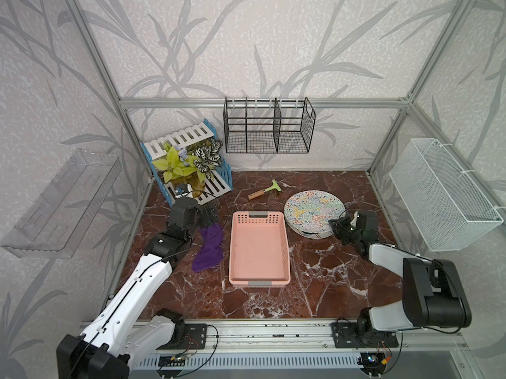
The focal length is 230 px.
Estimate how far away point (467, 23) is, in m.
0.727
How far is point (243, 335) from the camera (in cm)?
76.5
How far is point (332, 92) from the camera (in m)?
0.955
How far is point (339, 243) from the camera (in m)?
0.972
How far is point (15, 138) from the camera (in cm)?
56.4
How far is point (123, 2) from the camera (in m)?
0.723
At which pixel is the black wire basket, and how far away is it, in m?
(250, 126), 1.062 m
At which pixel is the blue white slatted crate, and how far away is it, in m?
(151, 148), 0.926 m
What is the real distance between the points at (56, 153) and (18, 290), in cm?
37.2
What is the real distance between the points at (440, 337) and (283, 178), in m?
0.829
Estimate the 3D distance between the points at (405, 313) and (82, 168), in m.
0.998
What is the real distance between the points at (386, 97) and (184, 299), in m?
1.121
